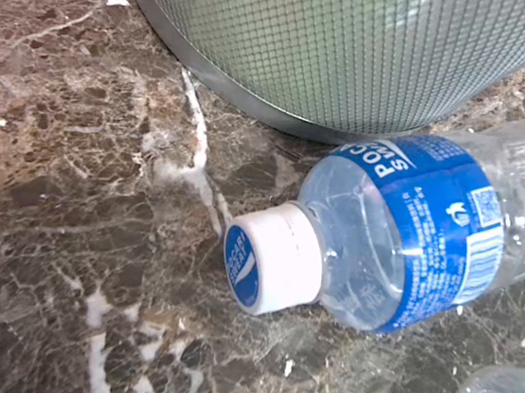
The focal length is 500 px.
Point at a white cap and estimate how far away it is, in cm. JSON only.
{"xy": [273, 253], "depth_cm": 15.0}
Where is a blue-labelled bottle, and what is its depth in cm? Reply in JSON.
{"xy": [420, 222], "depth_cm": 15.7}
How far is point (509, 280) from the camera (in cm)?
19.2
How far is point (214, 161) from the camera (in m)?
0.208
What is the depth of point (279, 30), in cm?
17.4
